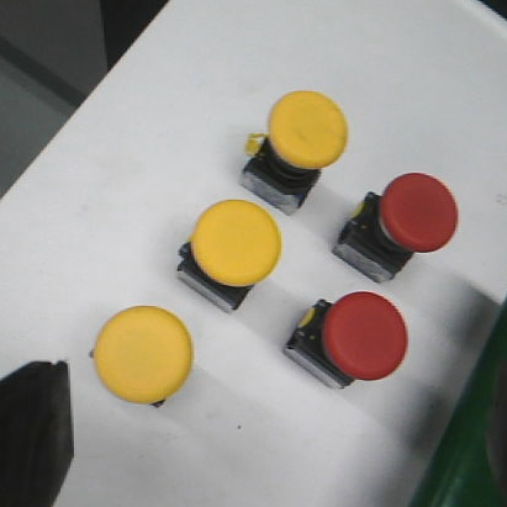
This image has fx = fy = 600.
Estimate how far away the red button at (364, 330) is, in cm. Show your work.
Real size ≈ 3.7 cm
Edge pixels: (364, 292), (364, 379)
Apparent size = 379 - 292 = 87 px
Distance from the camera = focal length · real size / apparent size = 600 · 3.7 / 87 = 25.5 cm
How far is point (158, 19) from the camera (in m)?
0.351
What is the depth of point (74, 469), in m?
0.290
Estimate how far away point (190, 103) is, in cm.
34.3
